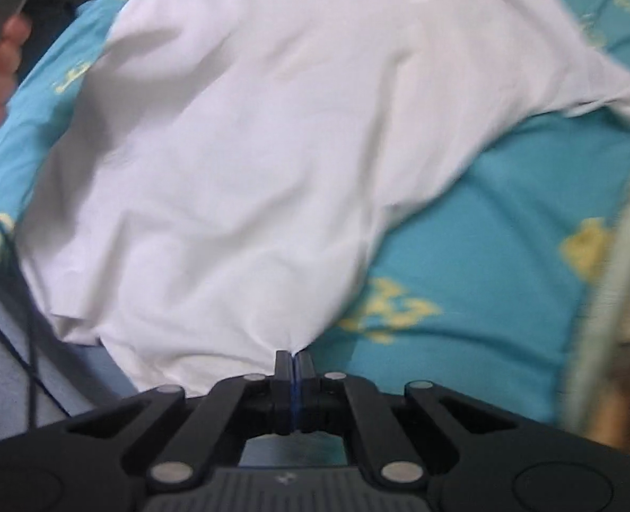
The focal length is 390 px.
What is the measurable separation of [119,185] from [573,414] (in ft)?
1.165

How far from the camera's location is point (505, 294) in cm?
25.5

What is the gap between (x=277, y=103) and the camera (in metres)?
0.281

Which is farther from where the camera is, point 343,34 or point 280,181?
point 343,34

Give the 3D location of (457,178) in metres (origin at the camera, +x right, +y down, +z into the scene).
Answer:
(0.106, -0.057, 0.277)

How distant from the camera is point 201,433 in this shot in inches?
2.64

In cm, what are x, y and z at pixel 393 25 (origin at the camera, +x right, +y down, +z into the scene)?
(7.5, -21.2, 31.4)

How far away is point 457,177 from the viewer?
0.277 metres

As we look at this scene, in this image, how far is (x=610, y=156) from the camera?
30.6 cm

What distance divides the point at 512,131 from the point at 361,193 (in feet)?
0.520

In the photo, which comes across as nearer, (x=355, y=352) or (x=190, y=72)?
(x=355, y=352)

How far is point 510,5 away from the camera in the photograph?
1.089ft

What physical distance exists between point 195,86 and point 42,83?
0.738ft

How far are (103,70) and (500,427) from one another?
1.200 ft

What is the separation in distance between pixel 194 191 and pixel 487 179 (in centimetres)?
20.8

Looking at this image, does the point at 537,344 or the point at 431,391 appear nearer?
the point at 431,391

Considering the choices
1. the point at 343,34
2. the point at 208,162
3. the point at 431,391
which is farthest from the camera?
the point at 343,34

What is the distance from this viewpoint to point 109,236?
0.245 m

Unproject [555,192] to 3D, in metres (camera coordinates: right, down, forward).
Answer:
(0.207, -0.055, 0.291)

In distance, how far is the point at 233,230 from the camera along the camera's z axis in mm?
242

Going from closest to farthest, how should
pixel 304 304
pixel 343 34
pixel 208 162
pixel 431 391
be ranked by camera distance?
1. pixel 431 391
2. pixel 304 304
3. pixel 208 162
4. pixel 343 34

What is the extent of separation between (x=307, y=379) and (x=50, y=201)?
0.911 ft

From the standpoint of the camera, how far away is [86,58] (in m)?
0.339
